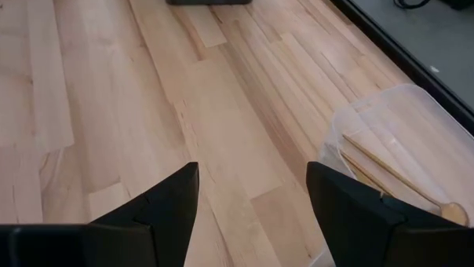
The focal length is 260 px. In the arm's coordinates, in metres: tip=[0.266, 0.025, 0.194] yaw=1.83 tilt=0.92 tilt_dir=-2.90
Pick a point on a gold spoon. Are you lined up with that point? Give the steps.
Gold spoon: pixel (453, 213)
Going straight down, the gripper lands at: (239, 242)
Offset right in the image ≈ 0.255 m
Offset up in the image ≈ 0.031 m
Image right, in the arm's axes = (cos(yaw), sin(yaw)) = (cos(1.83), sin(1.83)) = (-0.256, 0.967)
Image up, in the arm's axes = (-sin(yaw), cos(yaw)) = (-0.967, -0.256)
Move = offset right · image right + offset up · image up = 0.255 · (-0.256, 0.967) + 0.031 · (-0.967, -0.256) = (-0.095, 0.239) m
Goal = tip + move = (0.266, 0.025) + (-0.095, 0.239) = (0.171, 0.264) m
Distance to move = √((-0.095)² + 0.239²) = 0.257 m
Lined up (within 0.02 m)? 0.257 ≥ 0.02, so no
